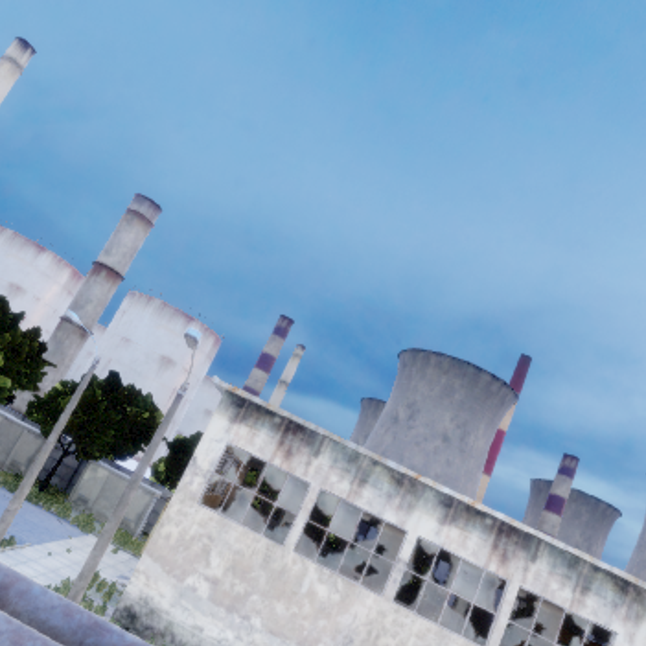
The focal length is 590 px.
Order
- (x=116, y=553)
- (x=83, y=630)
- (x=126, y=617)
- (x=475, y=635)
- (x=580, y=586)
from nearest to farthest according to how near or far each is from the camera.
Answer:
(x=83, y=630), (x=126, y=617), (x=580, y=586), (x=116, y=553), (x=475, y=635)

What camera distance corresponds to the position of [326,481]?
75.9 feet

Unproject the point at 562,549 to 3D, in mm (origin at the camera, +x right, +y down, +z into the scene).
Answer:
(8902, 8645, 22965)

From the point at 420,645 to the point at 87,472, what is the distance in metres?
27.9

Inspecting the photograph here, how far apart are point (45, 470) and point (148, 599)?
2724 centimetres

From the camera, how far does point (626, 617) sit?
2258 cm

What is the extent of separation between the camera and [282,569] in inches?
868

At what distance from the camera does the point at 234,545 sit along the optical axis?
22.2m

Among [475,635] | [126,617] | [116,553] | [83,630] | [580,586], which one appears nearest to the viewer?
[83,630]

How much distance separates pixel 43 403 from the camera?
39.2 meters

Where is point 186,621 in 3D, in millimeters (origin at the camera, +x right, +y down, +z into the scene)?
(-5131, 11138, 21281)

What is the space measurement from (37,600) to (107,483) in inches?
1535

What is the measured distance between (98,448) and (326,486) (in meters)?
25.4

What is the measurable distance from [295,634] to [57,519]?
19325 mm

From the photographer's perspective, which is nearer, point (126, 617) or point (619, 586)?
point (126, 617)

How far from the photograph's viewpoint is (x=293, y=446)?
23.4 m

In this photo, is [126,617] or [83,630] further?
[126,617]

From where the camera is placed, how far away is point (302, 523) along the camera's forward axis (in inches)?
889

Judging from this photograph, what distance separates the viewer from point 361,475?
23.3m

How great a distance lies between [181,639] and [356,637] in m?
6.43

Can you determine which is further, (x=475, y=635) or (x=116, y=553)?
(x=475, y=635)

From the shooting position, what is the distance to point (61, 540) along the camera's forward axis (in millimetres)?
29986

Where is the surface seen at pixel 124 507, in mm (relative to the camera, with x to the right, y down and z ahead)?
(-6360, 5897, 18067)
